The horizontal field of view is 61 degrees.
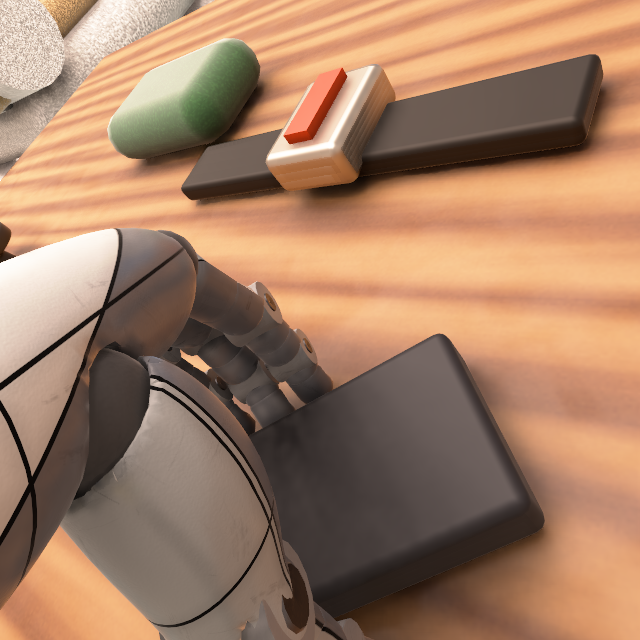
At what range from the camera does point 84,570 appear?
236mm

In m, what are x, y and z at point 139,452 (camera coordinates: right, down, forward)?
(-0.027, 0.020, 0.080)

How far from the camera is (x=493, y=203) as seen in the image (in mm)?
229

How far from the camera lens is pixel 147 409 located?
83mm

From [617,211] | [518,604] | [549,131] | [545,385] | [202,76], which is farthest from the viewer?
[202,76]

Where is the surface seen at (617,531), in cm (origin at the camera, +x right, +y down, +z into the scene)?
(7.7, 5.5, 14.0)

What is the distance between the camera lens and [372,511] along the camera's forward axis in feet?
0.509

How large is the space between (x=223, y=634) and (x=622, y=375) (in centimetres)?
13.3

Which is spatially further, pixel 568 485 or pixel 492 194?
pixel 492 194

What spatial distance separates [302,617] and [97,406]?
0.058 metres

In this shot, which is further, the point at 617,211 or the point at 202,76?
the point at 202,76

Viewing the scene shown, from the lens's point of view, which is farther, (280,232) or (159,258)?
(280,232)

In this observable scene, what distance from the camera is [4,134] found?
1.571 metres

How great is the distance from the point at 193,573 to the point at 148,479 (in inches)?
0.72

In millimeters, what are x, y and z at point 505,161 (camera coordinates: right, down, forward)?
(82, -70, 240)

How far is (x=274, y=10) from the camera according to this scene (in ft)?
1.757

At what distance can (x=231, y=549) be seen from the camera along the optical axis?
88 mm

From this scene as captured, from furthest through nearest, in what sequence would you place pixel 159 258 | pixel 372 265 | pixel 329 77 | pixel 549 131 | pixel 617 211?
pixel 329 77 → pixel 372 265 → pixel 549 131 → pixel 617 211 → pixel 159 258

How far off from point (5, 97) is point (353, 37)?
4.225 ft

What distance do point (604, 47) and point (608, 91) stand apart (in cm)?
3.3

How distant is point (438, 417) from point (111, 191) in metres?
0.425

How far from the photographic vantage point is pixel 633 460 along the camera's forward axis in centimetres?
14.7

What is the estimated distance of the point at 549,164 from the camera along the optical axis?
22.5 centimetres
